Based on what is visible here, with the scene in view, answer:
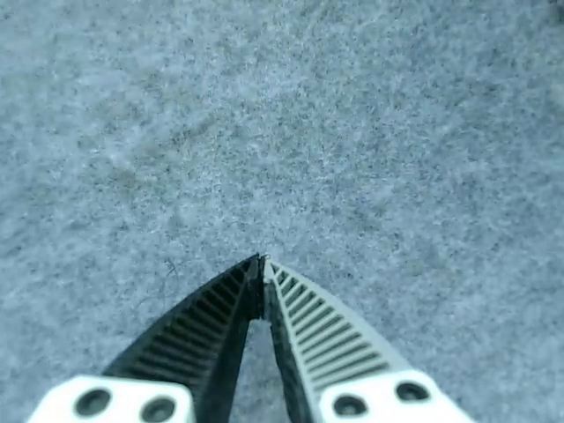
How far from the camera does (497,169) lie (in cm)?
14.0

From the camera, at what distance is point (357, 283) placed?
5.45 inches

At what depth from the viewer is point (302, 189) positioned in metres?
0.143

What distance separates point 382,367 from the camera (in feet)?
0.264

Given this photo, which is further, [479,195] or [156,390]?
[479,195]

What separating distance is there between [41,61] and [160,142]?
0.057 metres

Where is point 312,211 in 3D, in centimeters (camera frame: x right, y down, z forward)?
(1.1, 0.0, 14.2)

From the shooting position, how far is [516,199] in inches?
5.44

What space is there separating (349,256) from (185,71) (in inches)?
3.58

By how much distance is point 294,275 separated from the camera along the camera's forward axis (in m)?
0.116

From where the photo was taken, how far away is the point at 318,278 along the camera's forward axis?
0.139 meters

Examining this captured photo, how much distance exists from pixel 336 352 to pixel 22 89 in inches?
5.85

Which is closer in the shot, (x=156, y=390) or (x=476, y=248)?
(x=156, y=390)

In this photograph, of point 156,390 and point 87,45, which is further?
point 87,45

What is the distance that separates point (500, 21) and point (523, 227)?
7.5 centimetres

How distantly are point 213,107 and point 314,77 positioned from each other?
0.039 metres

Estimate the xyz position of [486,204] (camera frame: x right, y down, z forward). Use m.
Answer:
(0.071, -0.002, 0.139)

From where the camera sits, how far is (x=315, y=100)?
0.146 meters

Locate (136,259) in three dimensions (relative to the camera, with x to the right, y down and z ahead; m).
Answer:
(-0.052, 0.017, 0.142)

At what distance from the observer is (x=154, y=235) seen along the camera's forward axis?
14.3 centimetres

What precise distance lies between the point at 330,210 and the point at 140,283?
7.2 cm
